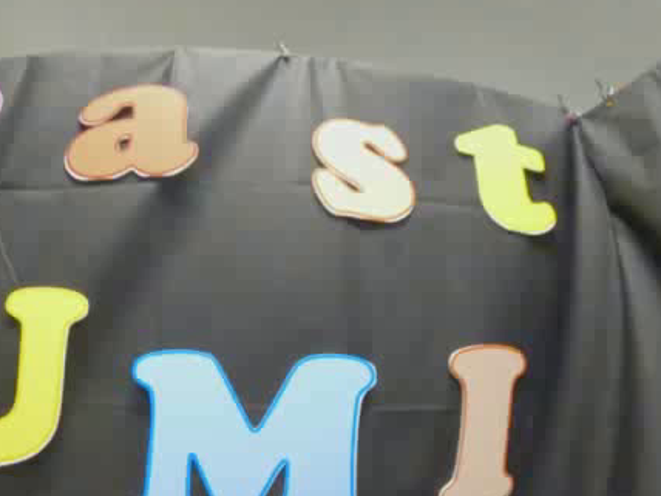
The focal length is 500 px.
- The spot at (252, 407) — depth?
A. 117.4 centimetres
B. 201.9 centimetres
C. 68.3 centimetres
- C.
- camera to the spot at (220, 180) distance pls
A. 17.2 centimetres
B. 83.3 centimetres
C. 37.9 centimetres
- B.
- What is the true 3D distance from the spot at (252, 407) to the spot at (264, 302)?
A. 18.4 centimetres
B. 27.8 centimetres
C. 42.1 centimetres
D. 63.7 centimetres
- A.
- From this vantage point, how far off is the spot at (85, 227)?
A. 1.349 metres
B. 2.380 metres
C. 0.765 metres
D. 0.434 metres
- C.
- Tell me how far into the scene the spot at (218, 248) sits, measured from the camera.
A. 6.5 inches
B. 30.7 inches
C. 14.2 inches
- B.
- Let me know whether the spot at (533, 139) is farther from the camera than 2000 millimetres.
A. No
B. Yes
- A.
